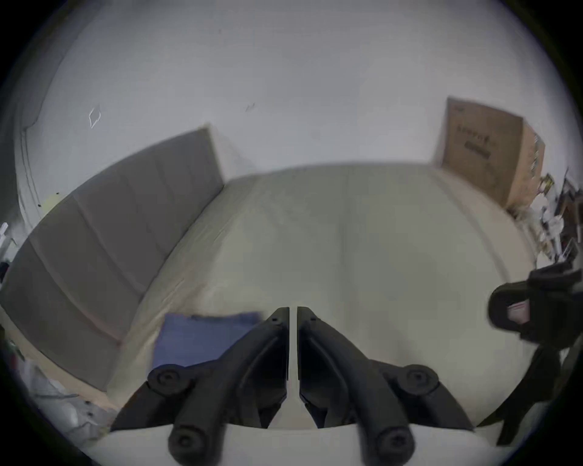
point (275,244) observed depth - 46.3 cm
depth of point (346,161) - 92.9 cm
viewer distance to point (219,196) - 82.2 cm
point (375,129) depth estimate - 78.9 cm
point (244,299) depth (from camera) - 33.7 cm
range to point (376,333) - 24.1 cm
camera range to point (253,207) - 64.7 cm
